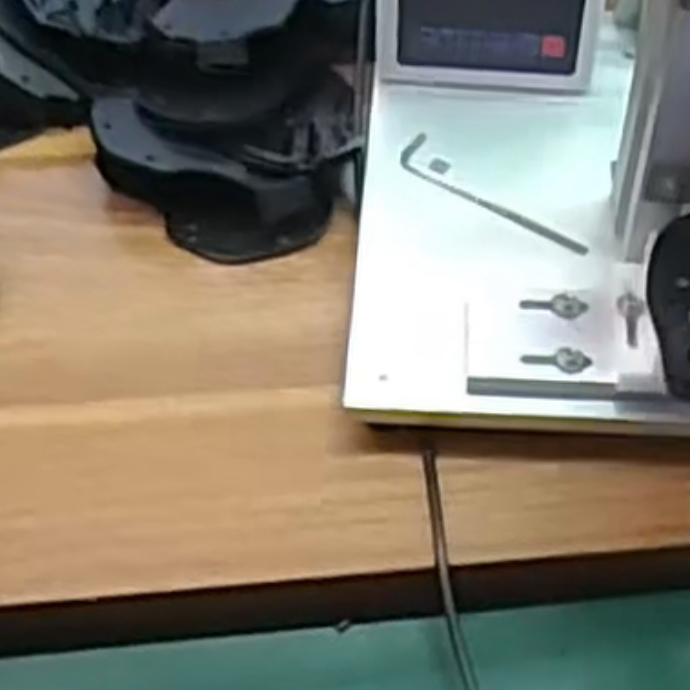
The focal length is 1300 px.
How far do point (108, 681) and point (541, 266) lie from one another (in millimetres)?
246

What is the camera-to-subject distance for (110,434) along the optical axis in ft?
1.753

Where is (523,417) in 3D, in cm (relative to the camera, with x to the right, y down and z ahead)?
(7.1, 2.9, 51.5)

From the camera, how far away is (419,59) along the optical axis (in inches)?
24.99

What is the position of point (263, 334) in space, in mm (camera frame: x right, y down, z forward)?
(-36, -5, 579)

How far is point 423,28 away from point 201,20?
0.111m

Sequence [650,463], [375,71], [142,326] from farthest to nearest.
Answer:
[375,71] → [142,326] → [650,463]

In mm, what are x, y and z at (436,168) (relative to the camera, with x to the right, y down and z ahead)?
(43, -83, 607)

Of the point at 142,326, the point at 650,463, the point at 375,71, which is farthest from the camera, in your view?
the point at 375,71

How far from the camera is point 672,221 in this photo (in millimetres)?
522

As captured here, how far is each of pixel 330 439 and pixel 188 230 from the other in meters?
0.143

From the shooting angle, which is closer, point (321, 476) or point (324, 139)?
point (321, 476)

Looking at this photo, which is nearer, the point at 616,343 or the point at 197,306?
the point at 616,343

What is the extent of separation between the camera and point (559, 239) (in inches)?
22.66

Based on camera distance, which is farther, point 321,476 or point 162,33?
point 162,33

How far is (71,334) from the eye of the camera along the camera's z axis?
0.578 meters

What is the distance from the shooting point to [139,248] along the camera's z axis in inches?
24.55

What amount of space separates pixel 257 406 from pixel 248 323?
2.20 inches

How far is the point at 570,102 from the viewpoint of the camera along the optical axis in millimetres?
640

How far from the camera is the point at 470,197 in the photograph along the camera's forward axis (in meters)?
0.595

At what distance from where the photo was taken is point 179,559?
0.511 metres

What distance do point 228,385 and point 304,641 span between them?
0.374 ft

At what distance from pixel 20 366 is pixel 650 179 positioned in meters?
0.272
